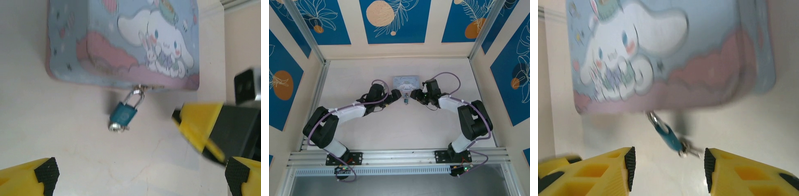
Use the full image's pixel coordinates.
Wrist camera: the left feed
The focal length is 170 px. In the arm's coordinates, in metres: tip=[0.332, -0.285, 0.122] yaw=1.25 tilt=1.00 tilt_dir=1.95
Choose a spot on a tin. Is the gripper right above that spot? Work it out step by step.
Tin: pixel (86, 39)
Spot straight below the gripper: (58, 147)
Error right in the picture ~ -0.021 m, ignoring height (the point only appears right of the landing spot because of the viewpoint)
Error up in the picture ~ 0.074 m
Picture right, in the arm's axes = (cos(yaw), sin(yaw)) = (cos(1.25), sin(1.25)) = (0.315, 0.949)
Picture up, in the arm's axes = (-sin(yaw), cos(yaw)) = (-0.949, 0.315)
Move = error right * picture right + error up * picture up = -0.021 * (0.315, 0.949) + 0.074 * (-0.949, 0.315) = (-0.077, 0.003) m
Target = tip + move = (0.332, -0.285) + (-0.077, 0.003) = (0.255, -0.282) m
Length of the move = sqrt((-0.077)**2 + 0.003**2) = 0.077 m
Lined up (within 0.02 m)? 0.077 >= 0.02, so no
